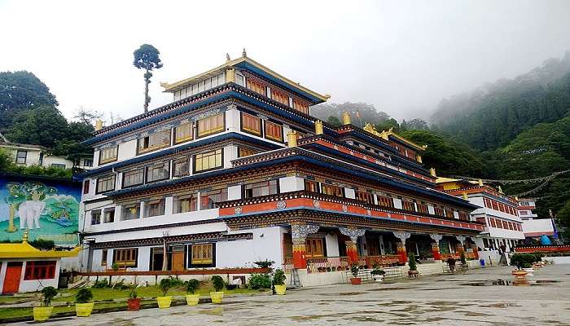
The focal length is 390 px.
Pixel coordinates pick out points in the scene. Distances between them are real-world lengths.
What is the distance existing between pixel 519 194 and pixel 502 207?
20.0 metres

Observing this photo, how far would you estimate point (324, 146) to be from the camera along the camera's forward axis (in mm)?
29172

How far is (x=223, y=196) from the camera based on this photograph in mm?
27250

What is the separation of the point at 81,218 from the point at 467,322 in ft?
122

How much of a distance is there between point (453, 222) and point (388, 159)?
363 inches

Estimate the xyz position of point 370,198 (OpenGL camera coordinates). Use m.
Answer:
(6.93, -2.89, -31.52)

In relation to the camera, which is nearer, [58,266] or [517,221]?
[58,266]

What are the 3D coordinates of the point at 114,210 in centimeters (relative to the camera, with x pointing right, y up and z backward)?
(-1520, -425, -3447)

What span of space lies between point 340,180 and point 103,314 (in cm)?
1890

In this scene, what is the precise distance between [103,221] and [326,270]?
2196cm

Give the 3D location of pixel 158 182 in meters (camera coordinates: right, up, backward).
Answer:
(-10.53, -1.59, -32.16)

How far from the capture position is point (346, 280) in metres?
24.7

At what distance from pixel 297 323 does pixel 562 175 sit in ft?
295

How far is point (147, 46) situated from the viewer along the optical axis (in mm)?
55188

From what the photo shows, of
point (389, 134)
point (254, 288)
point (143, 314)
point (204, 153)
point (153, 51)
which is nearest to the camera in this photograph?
point (143, 314)

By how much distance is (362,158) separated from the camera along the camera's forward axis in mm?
34844

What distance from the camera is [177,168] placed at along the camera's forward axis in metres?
31.3

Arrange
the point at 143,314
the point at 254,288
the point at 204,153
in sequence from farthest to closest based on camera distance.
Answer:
the point at 204,153, the point at 254,288, the point at 143,314

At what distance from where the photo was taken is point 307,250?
24.9 metres

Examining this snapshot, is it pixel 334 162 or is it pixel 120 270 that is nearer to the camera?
pixel 334 162

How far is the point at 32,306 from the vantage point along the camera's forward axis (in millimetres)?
16953

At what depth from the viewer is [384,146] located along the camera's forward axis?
1706 inches

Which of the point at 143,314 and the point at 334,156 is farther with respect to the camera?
the point at 334,156
